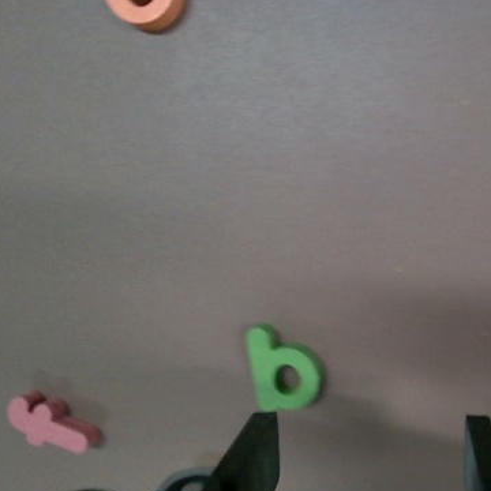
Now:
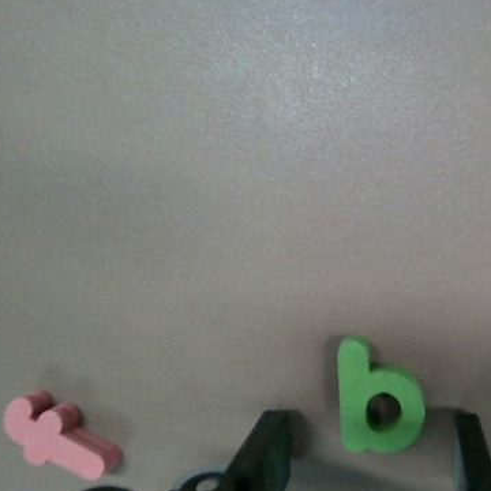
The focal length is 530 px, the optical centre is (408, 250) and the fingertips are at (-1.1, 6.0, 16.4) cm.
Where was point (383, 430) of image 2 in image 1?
[289, 393]
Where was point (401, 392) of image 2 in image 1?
[299, 363]
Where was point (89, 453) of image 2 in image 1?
[76, 433]
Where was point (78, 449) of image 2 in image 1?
[67, 431]
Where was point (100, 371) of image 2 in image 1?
[76, 372]
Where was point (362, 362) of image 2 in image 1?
[265, 343]
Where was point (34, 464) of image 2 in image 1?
[35, 445]
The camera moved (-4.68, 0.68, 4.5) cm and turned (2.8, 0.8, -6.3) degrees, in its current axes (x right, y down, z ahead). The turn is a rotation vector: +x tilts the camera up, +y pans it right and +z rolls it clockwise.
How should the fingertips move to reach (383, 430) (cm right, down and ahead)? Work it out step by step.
Match in image 1: (289, 393)
Lens distortion: small
With the camera's turn undone = (289, 393) rotated by (-2.8, -0.8, 6.3) degrees = (263, 407)
Shift in x = 263 - 383 = -120 px
Pixels from centre = 263 - 408 = -145 px
Depth = (focal length * move right - pixels from centre * move ahead) / shift = (530 * (-4.68) - (-145) * 4.5) / (-120) = (-2480.4 - (-652.5)) / (-120) = -1827.9 / (-120) = 15.2 cm
Right of the camera = (x - centre x) * depth / focal length = (383 - 408) * 15.2 / 530 = -0.7 cm
Down from the camera = (y - centre y) * depth / focal length = (430 - 250) * 15.2 / 530 = 5.2 cm
Offset = (right, down, depth) - fingertips = (-0.7, 5.2, 15.2) - (-1.1, 6.0, 16.4) = (0.4, -0.8, -1.2) cm
Between the fingers? yes
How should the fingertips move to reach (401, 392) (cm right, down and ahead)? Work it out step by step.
Match in image 1: (299, 363)
Lens distortion: small
With the camera's turn undone = (299, 363) rotated by (-2.8, -0.8, 6.3) degrees = (277, 377)
Shift in x = 277 - 401 = -124 px
Pixels from centre = 277 - 408 = -131 px
Depth = (focal length * move right - pixels from centre * move ahead) / shift = (530 * (-4.68) - (-131) * 4.5) / (-124) = (-2480.4 - (-589.5)) / (-124) = -1890.9 / (-124) = 15.2 cm
Right of the camera = (x - centre x) * depth / focal length = (401 - 408) * 15.2 / 530 = -0.2 cm
Down from the camera = (y - centre y) * depth / focal length = (392 - 250) * 15.2 / 530 = 4.1 cm
Offset = (right, down, depth) - fingertips = (-0.2, 4.1, 15.2) - (-1.1, 6.0, 16.4) = (0.9, -1.9, -1.2) cm
Between the fingers? no
